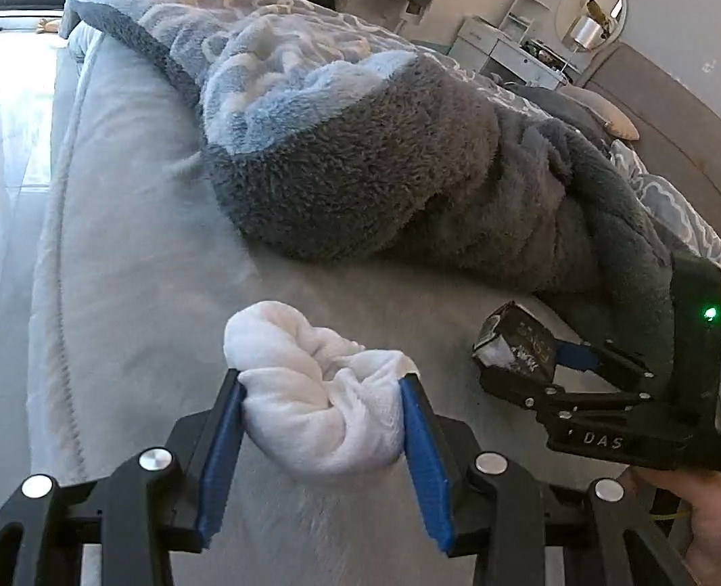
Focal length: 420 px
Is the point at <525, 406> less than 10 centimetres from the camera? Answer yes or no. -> No
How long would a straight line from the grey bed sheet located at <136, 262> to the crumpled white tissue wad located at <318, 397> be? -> approx 14.9 centimetres
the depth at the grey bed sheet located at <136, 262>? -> It's 20.2 centimetres away.
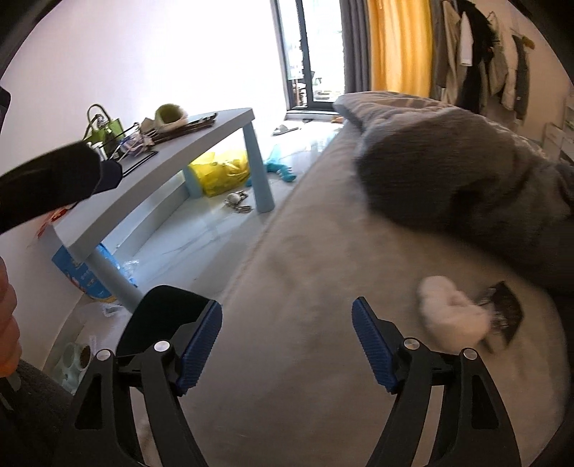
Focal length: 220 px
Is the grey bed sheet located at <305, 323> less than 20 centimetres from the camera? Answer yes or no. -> Yes
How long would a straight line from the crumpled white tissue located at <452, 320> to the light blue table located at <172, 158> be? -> approx 57.2 centimetres
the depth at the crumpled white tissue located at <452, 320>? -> It's 11.7 centimetres away.
